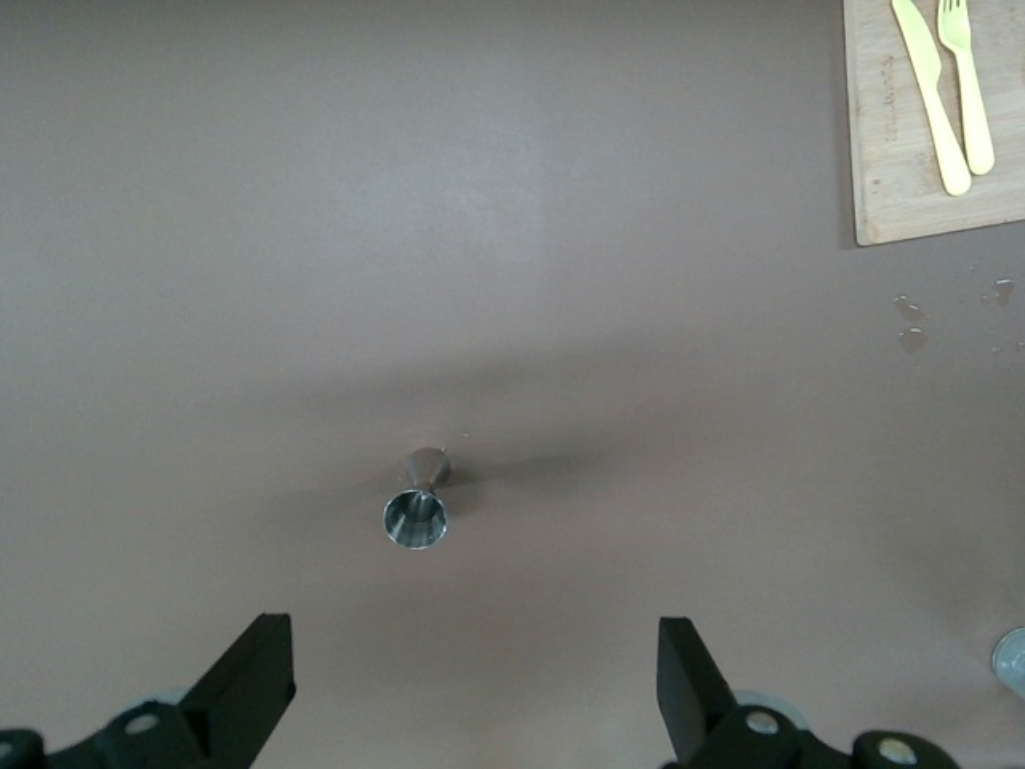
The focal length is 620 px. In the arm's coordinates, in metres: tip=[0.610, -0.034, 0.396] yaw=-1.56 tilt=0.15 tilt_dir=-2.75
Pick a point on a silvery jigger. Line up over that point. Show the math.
Silvery jigger: at (418, 510)
Going straight down, the gripper lands at: (479, 359)
Gap right in the picture ≈ -0.050 m
Gap up in the picture ≈ -0.100 m
Picture right, in the arm's axes = (cos(yaw), sin(yaw)) = (cos(-1.56), sin(-1.56)) = (0.011, -1.000)
Picture up, in the arm's axes = (-sin(yaw), cos(yaw)) = (1.000, 0.011)
Move = gap right · picture right + gap up · picture up = -0.050 · (0.011, -1.000) + (-0.100) · (1.000, 0.011) = (-0.101, 0.049) m
Goal = tip + move = (0.610, -0.034) + (-0.101, 0.049) = (0.509, 0.015) m
Distance to move = √((-0.101)² + 0.049²) = 0.112 m
Lined up to begin with (within 0.02 m)? 0.112 ≥ 0.02, so no
